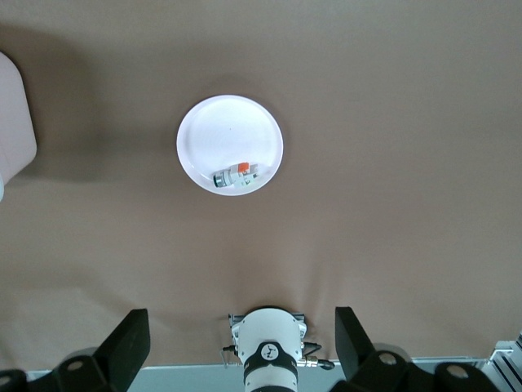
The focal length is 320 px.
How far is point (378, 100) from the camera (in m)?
0.53
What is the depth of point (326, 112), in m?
0.54
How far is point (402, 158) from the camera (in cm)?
58.3
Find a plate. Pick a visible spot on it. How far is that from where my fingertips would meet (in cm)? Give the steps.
Where the fingertips would meet: pixel (241, 312), depth ≈ 16.4 cm
Plate: pixel (227, 131), depth ≈ 54.9 cm
Forward = object depth - fingertip depth = 54.9 - 16.4 = 38.5 cm
Right of the fingertips ≈ -5.1 cm
Down from the fingertips ≈ -17.5 cm
Distance = sqrt(forward^2 + right^2 + down^2) = sqrt(38.5^2 + (-5.1)^2 + (-17.5)^2) = 42.6 cm
